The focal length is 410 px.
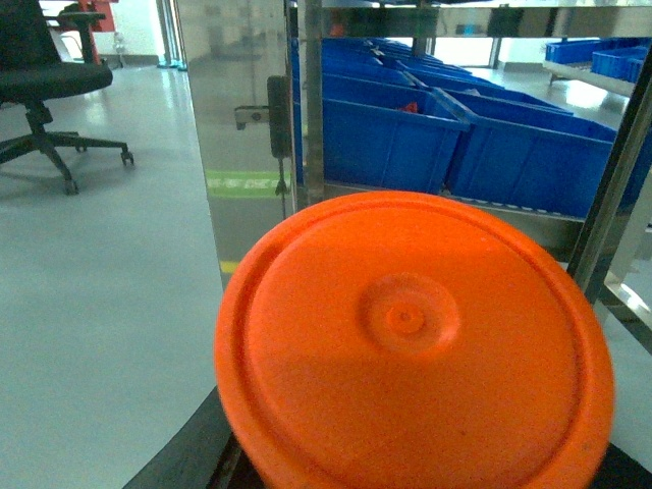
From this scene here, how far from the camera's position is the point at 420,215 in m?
0.070

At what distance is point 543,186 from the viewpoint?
0.877 metres

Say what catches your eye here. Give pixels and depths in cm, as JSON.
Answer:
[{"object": "orange round-faced capacitor", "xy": [412, 342], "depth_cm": 6.9}, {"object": "black office chair", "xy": [51, 60], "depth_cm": 177.1}]

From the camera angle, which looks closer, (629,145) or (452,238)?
(452,238)

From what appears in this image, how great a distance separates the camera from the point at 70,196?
1576mm

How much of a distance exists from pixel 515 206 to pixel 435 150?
0.241 m

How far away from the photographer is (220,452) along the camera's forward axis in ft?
0.221

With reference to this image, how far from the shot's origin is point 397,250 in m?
0.068

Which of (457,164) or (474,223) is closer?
(474,223)

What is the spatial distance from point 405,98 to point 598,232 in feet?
1.832

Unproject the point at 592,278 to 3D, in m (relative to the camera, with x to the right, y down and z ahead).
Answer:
(0.518, 0.052, 0.813)

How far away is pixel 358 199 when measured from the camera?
71 millimetres

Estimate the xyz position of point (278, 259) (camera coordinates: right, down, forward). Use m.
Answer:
(-0.009, 0.001, 0.068)

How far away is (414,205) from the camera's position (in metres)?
0.070

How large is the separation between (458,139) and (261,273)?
2.807 ft

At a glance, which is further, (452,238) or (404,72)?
(404,72)

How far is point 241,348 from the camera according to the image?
2.65 inches

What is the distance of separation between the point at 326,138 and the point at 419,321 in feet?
2.496
